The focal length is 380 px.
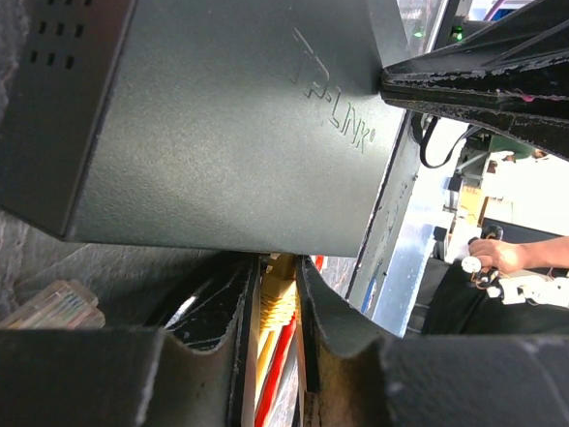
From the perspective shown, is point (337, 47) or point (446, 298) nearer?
point (337, 47)

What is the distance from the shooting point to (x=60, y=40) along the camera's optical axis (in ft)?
0.196

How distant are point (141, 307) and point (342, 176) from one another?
0.081m

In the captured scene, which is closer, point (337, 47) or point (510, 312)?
point (337, 47)

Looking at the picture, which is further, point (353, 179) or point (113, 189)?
point (353, 179)

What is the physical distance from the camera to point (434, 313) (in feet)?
3.017

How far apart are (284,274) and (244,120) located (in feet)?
0.249

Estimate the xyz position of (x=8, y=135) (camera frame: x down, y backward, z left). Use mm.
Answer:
(-14, -64, 48)

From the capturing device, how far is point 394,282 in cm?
50.0

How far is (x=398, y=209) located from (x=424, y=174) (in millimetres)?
129

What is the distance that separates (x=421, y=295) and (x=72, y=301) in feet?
3.126

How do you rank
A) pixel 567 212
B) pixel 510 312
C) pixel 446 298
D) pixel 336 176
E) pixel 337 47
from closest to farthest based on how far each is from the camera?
pixel 337 47
pixel 336 176
pixel 510 312
pixel 446 298
pixel 567 212

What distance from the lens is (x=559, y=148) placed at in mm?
111

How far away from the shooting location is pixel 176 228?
7.2cm

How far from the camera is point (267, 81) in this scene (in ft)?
0.273

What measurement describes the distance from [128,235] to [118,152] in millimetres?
14

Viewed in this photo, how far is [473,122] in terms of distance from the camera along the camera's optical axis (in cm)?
12.7

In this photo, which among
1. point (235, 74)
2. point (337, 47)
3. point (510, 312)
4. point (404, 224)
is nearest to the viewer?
point (235, 74)

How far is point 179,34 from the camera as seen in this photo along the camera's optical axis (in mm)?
60

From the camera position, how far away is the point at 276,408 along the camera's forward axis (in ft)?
0.780

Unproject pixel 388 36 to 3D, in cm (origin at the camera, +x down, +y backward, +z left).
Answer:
(-6.6, -14.2, -3.9)

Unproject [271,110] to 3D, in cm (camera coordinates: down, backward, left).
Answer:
(-2.4, -8.8, 0.3)

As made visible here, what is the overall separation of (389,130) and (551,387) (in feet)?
0.515
